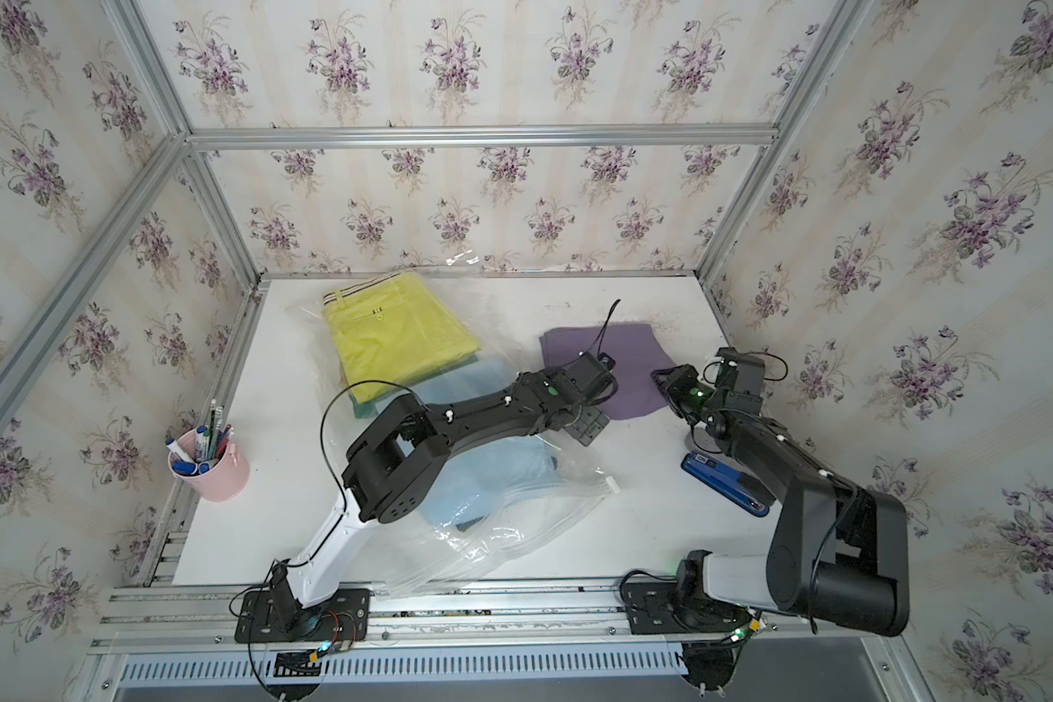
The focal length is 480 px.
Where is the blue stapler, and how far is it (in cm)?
(725, 483), 87.1 cm
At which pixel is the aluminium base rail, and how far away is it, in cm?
(544, 633), 74.0 cm
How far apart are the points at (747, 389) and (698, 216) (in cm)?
59.8
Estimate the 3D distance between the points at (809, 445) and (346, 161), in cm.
110.5
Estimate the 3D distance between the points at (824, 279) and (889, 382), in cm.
22.0
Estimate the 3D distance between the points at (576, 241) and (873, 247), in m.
0.58
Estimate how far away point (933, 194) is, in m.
0.69
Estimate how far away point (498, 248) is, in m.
1.21
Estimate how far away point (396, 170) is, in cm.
105.5
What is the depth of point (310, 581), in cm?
61.0
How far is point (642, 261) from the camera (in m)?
1.26
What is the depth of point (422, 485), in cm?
52.5
